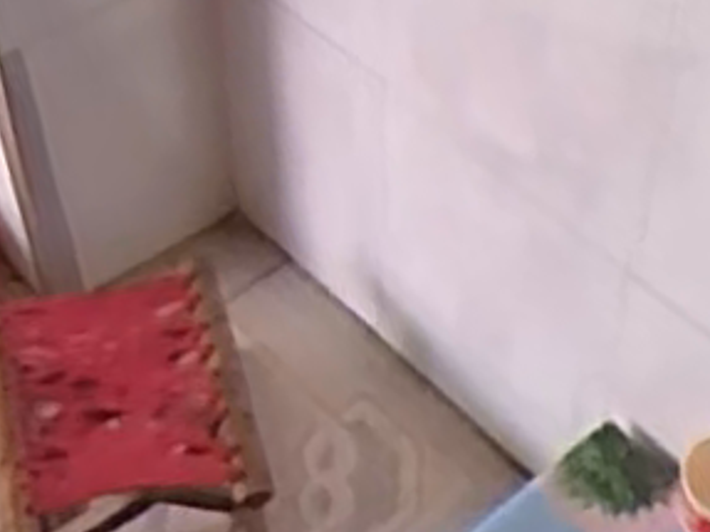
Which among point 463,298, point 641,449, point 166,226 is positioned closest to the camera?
point 641,449

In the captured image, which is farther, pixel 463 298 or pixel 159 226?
pixel 159 226

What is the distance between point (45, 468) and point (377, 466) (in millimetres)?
328

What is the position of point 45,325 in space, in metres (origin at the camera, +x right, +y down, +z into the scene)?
(-0.285, 0.054, 1.477)

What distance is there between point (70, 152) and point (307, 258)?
272 mm

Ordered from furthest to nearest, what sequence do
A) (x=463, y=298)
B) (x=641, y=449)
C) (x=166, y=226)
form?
(x=166, y=226) > (x=463, y=298) > (x=641, y=449)

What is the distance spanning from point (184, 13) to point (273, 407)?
40.5 cm

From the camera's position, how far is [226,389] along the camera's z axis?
56.83 inches

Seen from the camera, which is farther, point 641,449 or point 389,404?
point 389,404

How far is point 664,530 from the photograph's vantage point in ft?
4.191

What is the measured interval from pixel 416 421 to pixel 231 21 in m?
0.438

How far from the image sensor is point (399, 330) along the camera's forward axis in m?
1.599

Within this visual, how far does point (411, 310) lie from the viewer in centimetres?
157.2

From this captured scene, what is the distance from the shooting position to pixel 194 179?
165.5 centimetres

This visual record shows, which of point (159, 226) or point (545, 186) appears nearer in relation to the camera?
point (545, 186)

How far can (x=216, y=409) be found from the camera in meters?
1.425

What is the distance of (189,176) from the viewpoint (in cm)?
165.1

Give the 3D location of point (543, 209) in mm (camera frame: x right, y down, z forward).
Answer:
(169, -51, 1424)

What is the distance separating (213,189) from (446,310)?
0.297 metres

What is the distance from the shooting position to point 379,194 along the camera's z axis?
151.7 cm

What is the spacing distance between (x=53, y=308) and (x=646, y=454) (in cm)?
56.3

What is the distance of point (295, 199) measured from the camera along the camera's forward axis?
5.276 feet

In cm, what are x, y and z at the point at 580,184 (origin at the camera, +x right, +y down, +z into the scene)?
(19.9, -7.2, 139.7)
